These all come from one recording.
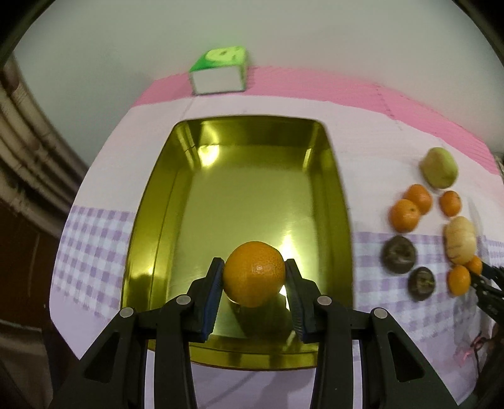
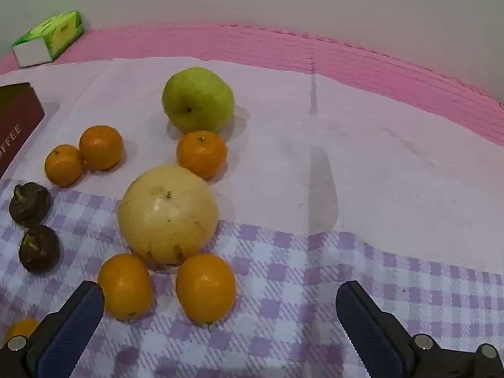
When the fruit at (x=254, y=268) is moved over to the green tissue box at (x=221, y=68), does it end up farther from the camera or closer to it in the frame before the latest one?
farther
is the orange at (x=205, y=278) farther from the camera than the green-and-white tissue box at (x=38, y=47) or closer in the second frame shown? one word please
closer
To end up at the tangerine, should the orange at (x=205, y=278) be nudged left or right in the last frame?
left
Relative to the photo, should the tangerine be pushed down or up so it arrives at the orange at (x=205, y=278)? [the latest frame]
down
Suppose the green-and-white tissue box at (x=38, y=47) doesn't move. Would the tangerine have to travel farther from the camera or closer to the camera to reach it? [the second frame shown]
farther
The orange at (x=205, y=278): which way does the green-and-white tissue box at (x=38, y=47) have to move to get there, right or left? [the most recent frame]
right
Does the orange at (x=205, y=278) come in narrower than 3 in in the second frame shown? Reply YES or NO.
YES.
